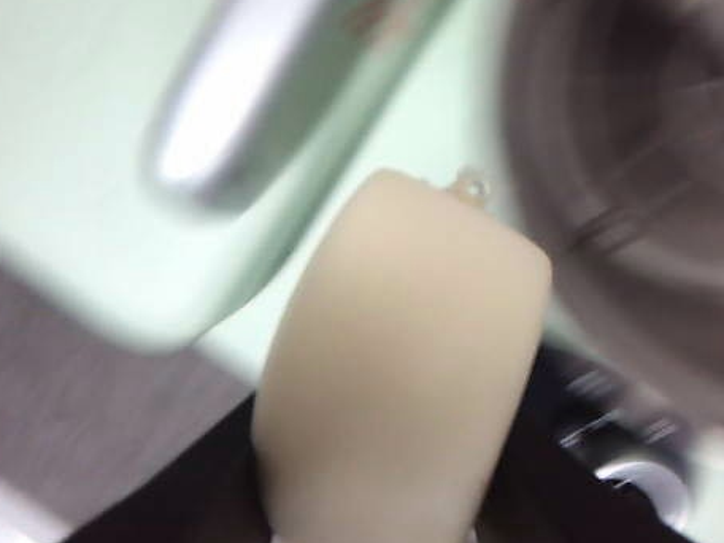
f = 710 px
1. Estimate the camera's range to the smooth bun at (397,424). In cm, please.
8.5 centimetres
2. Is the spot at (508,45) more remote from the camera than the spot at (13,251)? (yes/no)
no
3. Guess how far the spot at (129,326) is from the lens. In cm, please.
22.2 centimetres
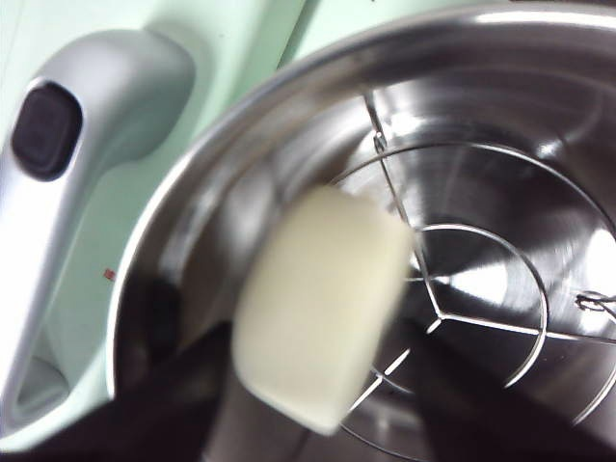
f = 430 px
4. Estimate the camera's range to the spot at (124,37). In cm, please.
11.4 centimetres
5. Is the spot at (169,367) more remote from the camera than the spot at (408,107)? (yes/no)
no
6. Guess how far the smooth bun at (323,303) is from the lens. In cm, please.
10.2 centimetres
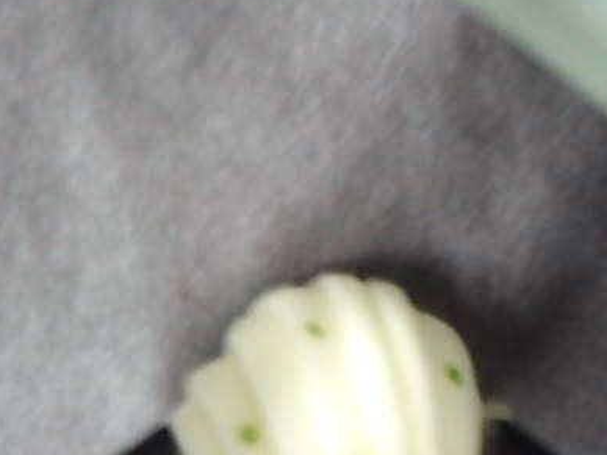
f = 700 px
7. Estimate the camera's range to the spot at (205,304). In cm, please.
13.1 centimetres
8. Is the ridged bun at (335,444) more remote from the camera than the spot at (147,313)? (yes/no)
no
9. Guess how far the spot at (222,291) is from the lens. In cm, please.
13.1 centimetres
